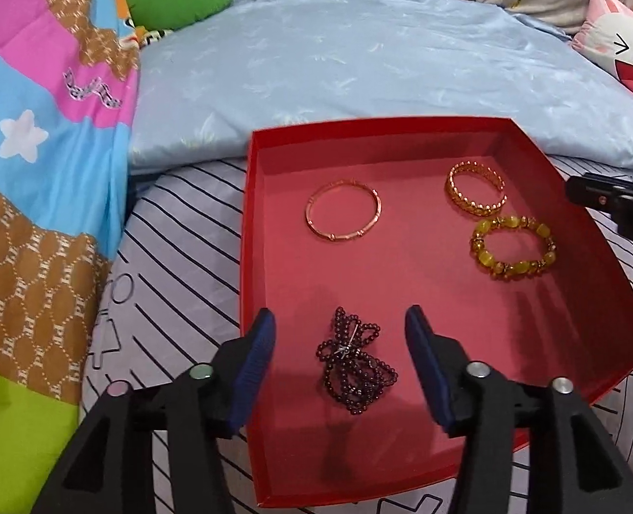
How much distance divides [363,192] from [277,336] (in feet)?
0.43

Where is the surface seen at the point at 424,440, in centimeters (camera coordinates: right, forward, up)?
(5.7, 13.6, -10.3)

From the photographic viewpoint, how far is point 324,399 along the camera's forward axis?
0.509ft

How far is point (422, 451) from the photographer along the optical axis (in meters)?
0.13

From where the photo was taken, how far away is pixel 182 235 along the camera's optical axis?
22.6 centimetres

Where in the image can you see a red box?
[260, 258]

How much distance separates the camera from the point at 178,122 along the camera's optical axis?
25.4cm

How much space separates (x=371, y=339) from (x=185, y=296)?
0.13m

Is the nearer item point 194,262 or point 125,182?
point 194,262

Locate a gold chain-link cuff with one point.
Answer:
(475, 195)

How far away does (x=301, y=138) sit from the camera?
22.7 cm

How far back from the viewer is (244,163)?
26.5 cm

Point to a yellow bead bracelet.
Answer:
(513, 247)

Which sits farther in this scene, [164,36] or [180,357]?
[164,36]

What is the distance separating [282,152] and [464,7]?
32.92 inches

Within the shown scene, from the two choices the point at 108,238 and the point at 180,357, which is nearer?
the point at 180,357

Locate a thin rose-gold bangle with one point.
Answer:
(343, 215)

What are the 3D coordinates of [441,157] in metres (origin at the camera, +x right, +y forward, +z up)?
(0.115, 0.252, 0.092)

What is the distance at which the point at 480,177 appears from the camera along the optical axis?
0.785 ft

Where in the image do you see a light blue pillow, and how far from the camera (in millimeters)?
(387, 58), 321 millimeters

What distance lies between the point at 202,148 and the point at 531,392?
281 mm

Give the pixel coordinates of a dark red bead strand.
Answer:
(355, 359)

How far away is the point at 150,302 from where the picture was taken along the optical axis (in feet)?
0.64
